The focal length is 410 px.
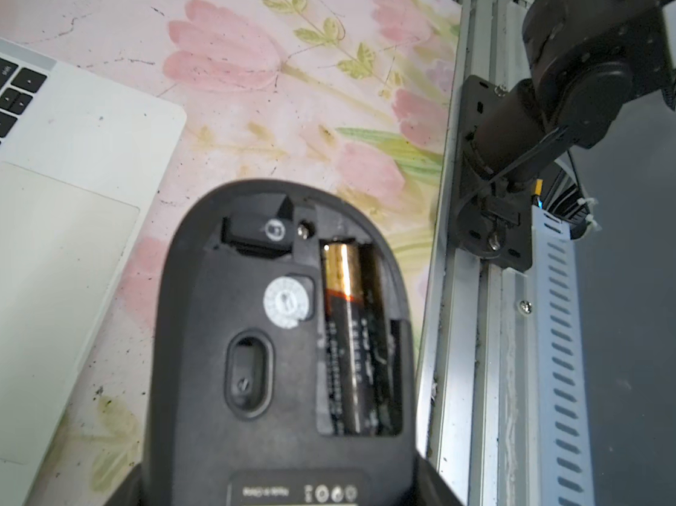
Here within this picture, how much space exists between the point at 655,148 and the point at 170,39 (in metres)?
0.54

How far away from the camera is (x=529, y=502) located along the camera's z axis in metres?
0.27

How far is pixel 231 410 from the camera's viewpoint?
74 millimetres

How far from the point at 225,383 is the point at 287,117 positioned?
284mm

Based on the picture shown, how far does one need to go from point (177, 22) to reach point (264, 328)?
0.34m

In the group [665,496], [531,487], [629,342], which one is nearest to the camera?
[531,487]

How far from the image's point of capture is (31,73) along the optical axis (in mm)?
243

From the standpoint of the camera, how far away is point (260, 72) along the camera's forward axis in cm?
33.9

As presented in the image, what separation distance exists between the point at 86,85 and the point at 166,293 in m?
0.25

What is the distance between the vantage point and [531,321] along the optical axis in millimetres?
332

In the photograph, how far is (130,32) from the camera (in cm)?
30.1

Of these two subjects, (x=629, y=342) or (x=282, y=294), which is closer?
(x=282, y=294)

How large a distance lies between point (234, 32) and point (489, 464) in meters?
0.36

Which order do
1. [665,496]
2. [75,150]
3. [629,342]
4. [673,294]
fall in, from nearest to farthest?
[75,150] < [665,496] < [629,342] < [673,294]

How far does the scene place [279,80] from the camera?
34.3 centimetres

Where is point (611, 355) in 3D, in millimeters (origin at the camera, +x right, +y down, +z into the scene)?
(206, 75, 349)

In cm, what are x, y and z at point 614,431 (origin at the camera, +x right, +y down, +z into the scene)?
(19.0, 11.8, 31.7)

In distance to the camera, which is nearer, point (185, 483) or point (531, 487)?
point (185, 483)

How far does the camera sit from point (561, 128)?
295 mm

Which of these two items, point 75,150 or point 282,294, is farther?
point 75,150

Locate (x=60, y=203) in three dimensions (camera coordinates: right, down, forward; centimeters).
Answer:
(-16.3, -2.7, 21.7)

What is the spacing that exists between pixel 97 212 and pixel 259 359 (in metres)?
0.20

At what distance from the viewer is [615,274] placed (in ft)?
1.30
